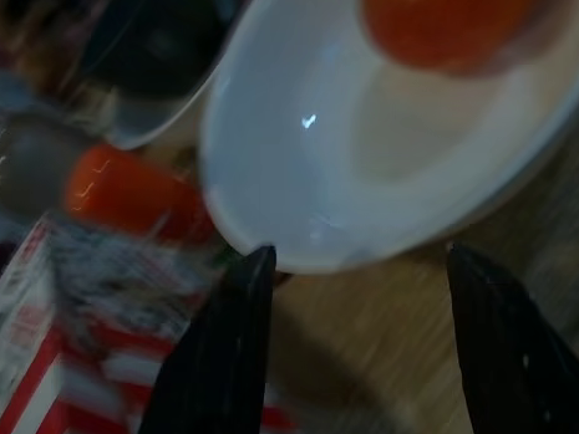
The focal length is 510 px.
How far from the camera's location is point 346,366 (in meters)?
0.207

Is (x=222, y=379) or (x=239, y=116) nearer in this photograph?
(x=222, y=379)

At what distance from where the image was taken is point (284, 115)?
231mm

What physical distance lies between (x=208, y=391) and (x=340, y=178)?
0.152 metres

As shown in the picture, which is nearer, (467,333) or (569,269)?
(467,333)

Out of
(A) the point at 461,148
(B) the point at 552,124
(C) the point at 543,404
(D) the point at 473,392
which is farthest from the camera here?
(A) the point at 461,148

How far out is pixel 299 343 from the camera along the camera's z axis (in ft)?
0.746

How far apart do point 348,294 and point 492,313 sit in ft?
0.448

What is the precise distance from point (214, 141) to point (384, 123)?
7.4 cm

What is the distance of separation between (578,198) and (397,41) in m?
0.083

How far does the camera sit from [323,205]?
211 mm

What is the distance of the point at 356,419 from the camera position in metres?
0.197

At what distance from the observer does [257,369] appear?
8.4 centimetres

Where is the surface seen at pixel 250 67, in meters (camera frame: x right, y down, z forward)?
(-0.017, -0.068, 0.230)

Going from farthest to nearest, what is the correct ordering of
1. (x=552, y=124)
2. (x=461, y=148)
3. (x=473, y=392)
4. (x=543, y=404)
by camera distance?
1. (x=461, y=148)
2. (x=552, y=124)
3. (x=473, y=392)
4. (x=543, y=404)

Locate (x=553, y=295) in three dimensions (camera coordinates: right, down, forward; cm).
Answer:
(8.9, 2.7, 16.4)

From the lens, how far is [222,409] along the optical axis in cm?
6.7

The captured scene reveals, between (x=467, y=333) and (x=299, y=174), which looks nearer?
(x=467, y=333)

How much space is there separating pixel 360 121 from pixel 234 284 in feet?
0.475

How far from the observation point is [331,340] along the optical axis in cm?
21.6

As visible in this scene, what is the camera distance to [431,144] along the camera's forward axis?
7.52 inches

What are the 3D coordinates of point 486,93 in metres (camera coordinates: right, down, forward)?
(0.074, -0.046, 0.183)

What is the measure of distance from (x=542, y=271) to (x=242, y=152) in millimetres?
130
